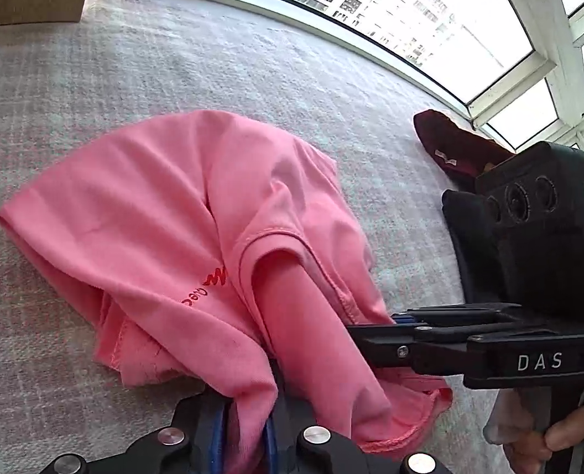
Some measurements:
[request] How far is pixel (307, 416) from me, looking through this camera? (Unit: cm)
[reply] 8.2 centimeters.
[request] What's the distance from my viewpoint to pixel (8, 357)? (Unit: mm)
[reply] I'd say 84 millimeters.
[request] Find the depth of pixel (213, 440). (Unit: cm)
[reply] Estimated at 6.9 centimeters.
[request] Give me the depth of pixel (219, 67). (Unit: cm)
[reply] 24.5 centimeters, roughly.
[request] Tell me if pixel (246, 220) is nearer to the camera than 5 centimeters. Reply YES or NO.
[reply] NO
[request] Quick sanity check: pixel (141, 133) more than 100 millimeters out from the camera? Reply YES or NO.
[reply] YES
